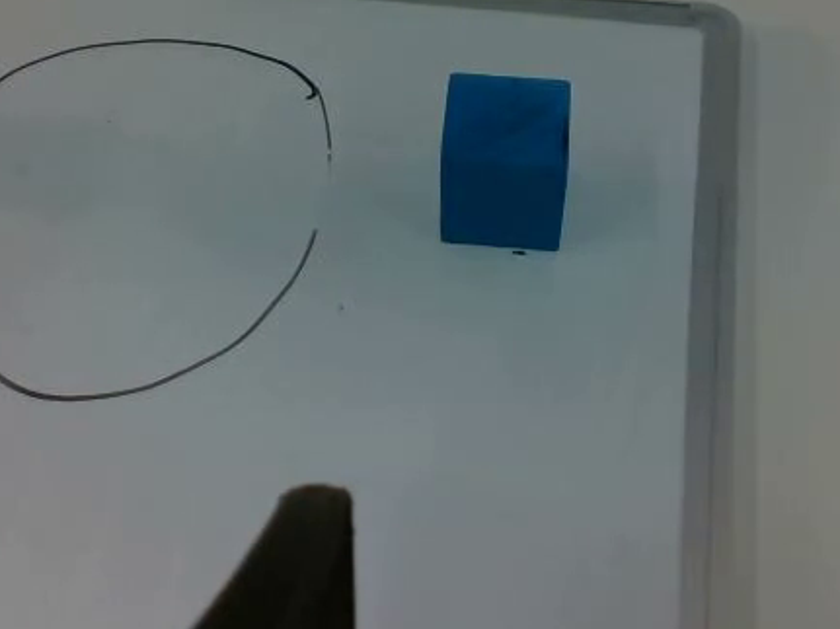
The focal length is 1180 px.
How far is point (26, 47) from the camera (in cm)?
57.8
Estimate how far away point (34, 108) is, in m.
0.549
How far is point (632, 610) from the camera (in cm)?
38.0
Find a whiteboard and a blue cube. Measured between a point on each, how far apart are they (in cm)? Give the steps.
Whiteboard: pixel (505, 402), depth ≈ 43.3 cm
Blue cube: pixel (505, 129), depth ≈ 45.3 cm
Offset across the image ≈ 10.2 cm
Depth offset = 45.3 - 43.3 = 2.0 cm
Distance = √(offset across the image² + depth offset²) = √(10.2² + 2.0²) = 10.4 cm
